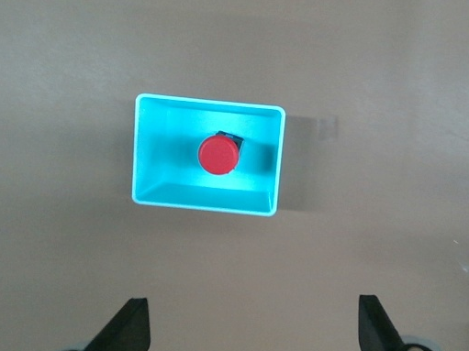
If the tray at (x=155, y=144) were pushed sideways toward the image's middle, would it go right or left?
Right.
If the tray at (x=155, y=144) were pushed directly away from the centre of the photo, which way would it move in the image, right or left?
Left.
